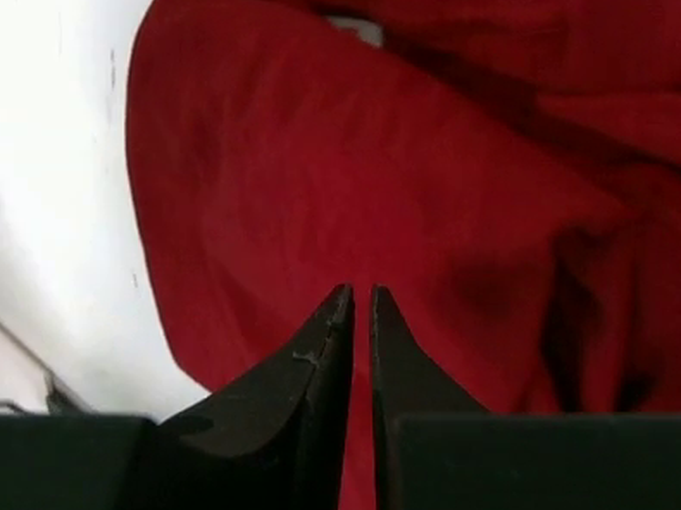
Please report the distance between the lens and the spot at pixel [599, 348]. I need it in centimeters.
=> Estimated at 17.1 centimeters.
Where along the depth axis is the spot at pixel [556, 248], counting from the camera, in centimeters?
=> That's 16.7 centimeters.
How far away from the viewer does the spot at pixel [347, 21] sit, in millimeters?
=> It's about 229 millimeters away.
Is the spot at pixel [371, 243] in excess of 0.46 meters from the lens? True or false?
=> False
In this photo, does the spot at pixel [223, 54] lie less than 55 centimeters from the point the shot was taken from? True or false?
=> True
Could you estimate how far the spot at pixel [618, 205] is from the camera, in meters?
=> Somewhere near 0.158 meters.
